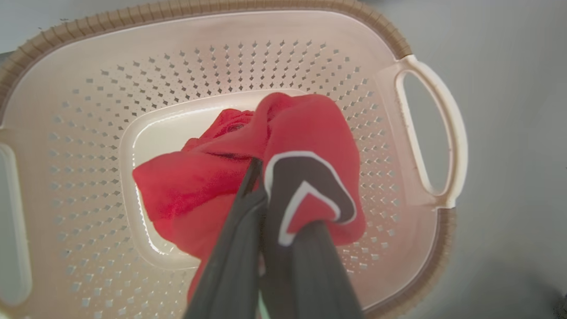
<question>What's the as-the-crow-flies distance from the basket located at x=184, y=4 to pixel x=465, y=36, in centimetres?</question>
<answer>40.4cm</answer>
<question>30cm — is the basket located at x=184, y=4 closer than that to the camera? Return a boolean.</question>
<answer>true</answer>
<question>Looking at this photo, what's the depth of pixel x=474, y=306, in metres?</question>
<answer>0.366m</answer>
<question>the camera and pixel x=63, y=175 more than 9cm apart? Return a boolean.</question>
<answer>true</answer>
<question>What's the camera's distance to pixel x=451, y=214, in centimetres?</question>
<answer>20.2cm</answer>
